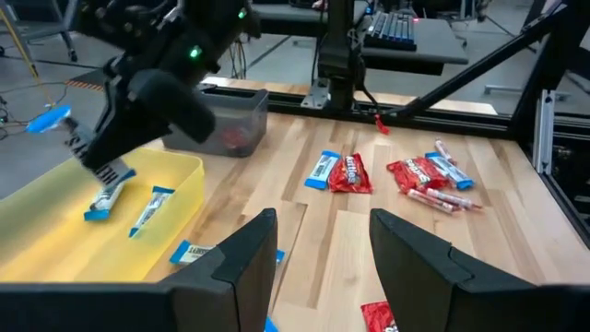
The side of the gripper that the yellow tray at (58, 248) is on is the left.
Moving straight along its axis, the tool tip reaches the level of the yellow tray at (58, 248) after 21 cm.
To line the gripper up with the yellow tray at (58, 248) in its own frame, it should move 31 cm left and 16 cm down.
